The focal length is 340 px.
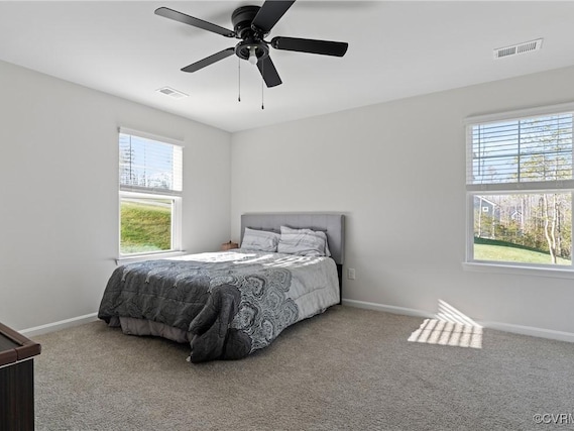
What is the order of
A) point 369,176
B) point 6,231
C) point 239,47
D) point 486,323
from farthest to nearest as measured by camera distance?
point 369,176
point 486,323
point 6,231
point 239,47

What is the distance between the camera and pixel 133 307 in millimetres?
3033

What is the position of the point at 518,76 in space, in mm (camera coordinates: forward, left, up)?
(3437, -2273, 1374)

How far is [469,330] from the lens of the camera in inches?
137

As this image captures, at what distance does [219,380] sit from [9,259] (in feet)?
7.47

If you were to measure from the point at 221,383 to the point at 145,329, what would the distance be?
117 centimetres

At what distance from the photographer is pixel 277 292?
3.05m

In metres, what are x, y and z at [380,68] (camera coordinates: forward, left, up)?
(3.21, -0.88, 1.38)

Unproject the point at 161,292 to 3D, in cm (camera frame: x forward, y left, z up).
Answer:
(291, 110, -67)

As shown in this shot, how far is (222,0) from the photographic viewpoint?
2.18m

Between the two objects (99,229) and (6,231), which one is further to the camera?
(99,229)

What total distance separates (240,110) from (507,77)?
2958 mm

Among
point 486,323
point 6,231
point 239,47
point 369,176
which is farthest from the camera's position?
point 369,176

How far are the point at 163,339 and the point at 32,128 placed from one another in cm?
235

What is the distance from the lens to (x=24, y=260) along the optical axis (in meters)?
3.07

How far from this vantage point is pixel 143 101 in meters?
4.00

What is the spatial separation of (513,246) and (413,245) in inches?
37.7

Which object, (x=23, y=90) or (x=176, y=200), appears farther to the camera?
(x=176, y=200)

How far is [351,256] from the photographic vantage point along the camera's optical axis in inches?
174

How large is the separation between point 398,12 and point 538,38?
1.26 metres

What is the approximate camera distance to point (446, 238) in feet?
12.4

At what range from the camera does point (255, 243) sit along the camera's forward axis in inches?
186

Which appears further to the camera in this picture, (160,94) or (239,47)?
(160,94)
